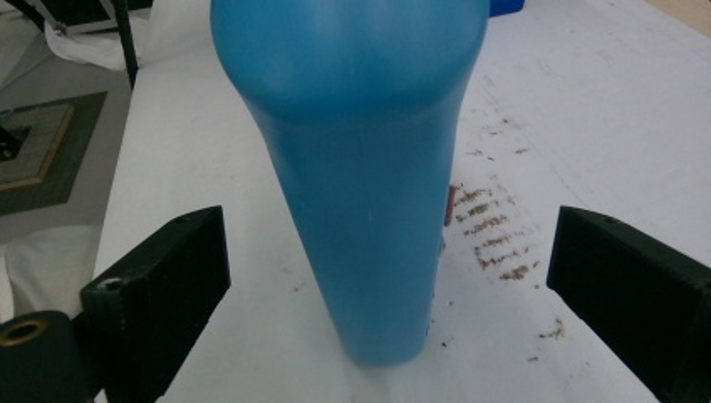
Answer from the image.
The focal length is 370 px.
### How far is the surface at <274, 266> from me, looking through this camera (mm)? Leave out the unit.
214

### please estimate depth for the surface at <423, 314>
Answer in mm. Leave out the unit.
132

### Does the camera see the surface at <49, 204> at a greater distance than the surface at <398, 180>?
Yep.

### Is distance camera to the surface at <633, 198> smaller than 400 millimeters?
Yep.

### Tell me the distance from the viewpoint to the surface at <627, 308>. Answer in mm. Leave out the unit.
76

